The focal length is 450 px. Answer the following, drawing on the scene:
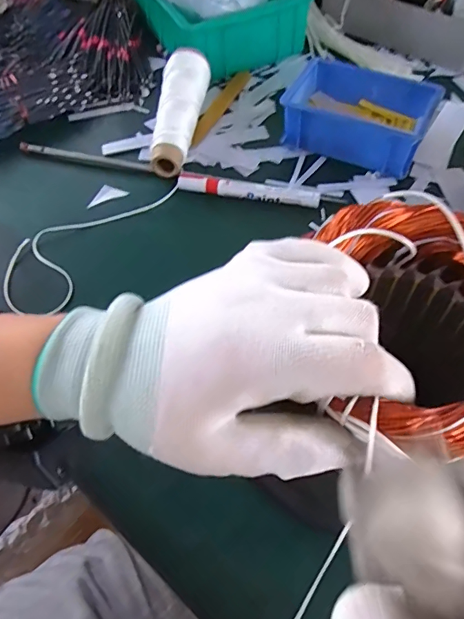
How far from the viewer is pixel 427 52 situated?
1.923 ft

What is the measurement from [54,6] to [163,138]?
13.73 inches

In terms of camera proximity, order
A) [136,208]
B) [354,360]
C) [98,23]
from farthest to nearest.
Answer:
[98,23]
[136,208]
[354,360]

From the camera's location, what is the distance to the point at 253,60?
1.902 ft

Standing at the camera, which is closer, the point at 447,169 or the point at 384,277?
the point at 384,277

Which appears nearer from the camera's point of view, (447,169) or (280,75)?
(447,169)

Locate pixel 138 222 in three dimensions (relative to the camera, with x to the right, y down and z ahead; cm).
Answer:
(-9.6, -8.9, 46.0)

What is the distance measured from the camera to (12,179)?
1.609 ft

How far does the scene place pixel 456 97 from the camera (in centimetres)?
54.1

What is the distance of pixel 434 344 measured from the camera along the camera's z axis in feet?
0.94

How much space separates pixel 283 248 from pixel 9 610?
0.46 meters

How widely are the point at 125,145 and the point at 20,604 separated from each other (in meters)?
0.49

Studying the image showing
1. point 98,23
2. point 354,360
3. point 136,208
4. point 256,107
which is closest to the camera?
point 354,360

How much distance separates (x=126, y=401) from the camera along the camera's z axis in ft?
0.62

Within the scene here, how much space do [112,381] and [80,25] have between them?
1.991 ft

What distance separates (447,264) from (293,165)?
0.924ft

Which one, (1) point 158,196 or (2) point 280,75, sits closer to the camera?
(1) point 158,196

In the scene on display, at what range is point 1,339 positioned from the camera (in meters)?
0.22

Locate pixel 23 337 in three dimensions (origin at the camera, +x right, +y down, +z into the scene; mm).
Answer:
(-105, 14, 225)

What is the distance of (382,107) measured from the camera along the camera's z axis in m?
0.50

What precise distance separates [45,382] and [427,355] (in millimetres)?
229

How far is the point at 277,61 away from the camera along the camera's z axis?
1.951 feet

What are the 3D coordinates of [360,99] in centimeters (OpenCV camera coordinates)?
(14.3, -23.3, 49.8)
